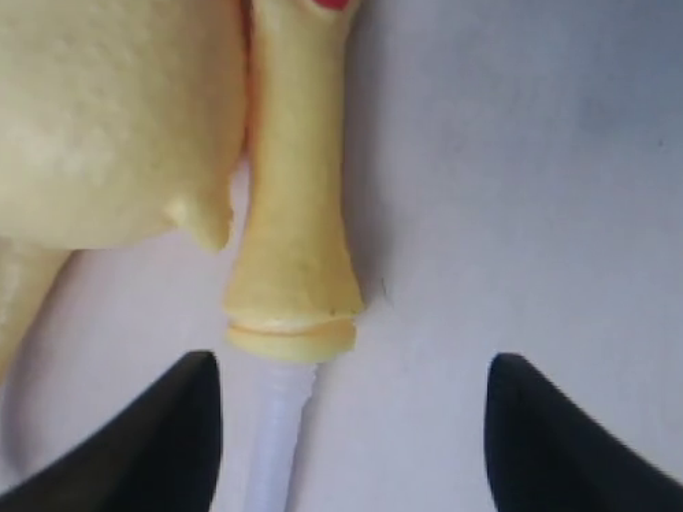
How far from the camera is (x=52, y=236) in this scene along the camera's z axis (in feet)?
0.53

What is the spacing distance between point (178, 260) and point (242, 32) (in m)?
0.08

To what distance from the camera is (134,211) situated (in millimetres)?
160

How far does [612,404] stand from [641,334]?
22 millimetres

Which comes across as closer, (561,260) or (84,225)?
(84,225)

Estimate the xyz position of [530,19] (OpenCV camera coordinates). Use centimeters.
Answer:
(5.9, -7.3, 20.6)

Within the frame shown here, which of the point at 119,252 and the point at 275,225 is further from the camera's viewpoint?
the point at 119,252

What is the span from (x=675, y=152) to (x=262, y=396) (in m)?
0.14

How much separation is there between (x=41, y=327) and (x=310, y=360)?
0.10 m

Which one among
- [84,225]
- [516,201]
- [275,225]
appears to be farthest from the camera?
[516,201]

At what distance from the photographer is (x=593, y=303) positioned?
0.20m

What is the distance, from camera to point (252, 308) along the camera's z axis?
0.18 meters

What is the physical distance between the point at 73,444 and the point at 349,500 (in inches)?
3.63

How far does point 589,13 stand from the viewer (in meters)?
0.20

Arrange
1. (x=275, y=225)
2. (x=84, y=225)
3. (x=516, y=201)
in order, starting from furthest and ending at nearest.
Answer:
(x=516, y=201)
(x=275, y=225)
(x=84, y=225)

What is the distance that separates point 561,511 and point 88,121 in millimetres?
118

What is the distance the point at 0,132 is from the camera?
0.14 meters

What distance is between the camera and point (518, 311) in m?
0.21

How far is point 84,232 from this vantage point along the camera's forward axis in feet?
0.53

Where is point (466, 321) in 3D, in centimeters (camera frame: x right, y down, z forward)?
(3.9, 2.0, 21.0)

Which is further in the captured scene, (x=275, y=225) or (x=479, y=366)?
(x=479, y=366)

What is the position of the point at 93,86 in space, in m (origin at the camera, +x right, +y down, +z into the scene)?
(-0.053, -0.036, 0.144)

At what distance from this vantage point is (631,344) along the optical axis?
20.2 centimetres
